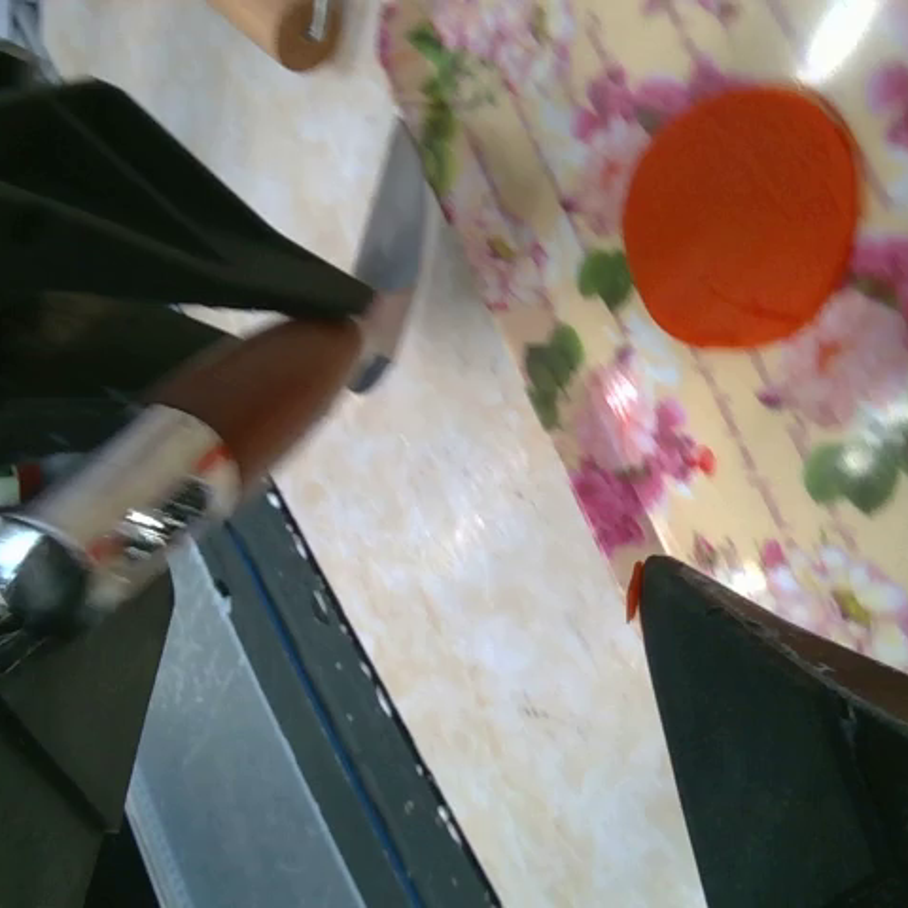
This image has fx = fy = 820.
(1) To avoid a collision with the flowered cloth at column 751, row 473, should the gripper sidestep left or right?
Solution: left
(2) Moving the gripper 3 inches ahead, are its fingertips left short of the flowered cloth at column 751, row 473? Answer yes or no.
Solution: no
